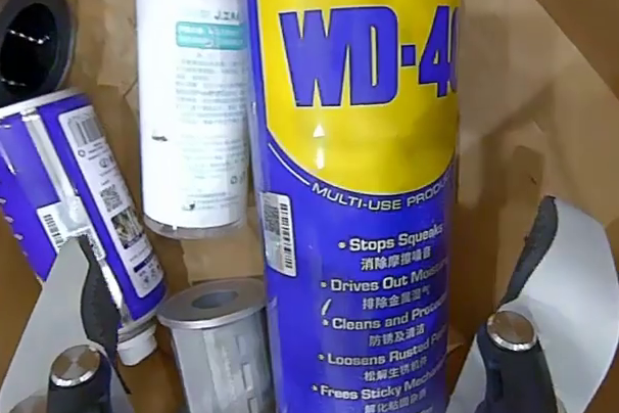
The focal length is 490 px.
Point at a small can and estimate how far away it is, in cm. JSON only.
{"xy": [43, 155], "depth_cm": 16.9}
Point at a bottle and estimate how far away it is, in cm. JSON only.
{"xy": [193, 65], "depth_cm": 15.6}
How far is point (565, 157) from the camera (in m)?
0.184
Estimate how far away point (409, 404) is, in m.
0.157
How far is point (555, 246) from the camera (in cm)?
8.6
